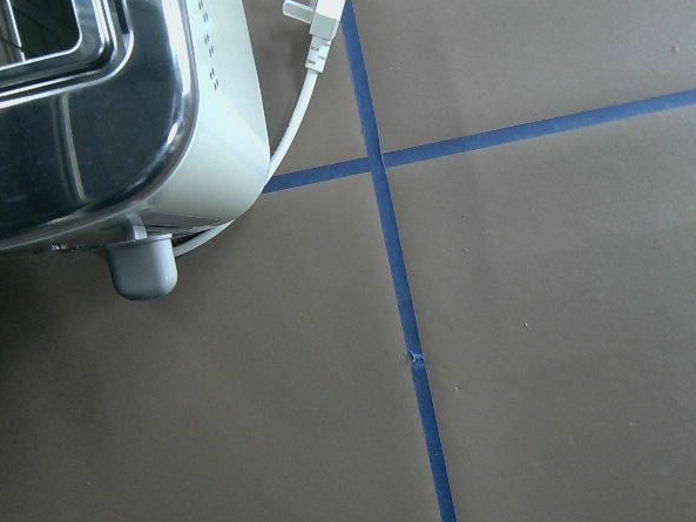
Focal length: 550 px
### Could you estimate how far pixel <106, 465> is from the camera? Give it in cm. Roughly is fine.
About 37 cm

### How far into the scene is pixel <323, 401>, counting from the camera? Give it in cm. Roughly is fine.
About 37 cm

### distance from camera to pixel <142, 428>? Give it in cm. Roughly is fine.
About 37 cm

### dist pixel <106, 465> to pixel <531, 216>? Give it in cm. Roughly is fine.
About 33 cm

